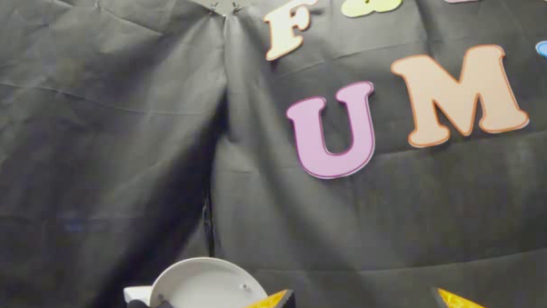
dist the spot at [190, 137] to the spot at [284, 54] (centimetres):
46.4
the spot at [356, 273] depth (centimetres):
69.6
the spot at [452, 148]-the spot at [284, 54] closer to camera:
spot at [452, 148]
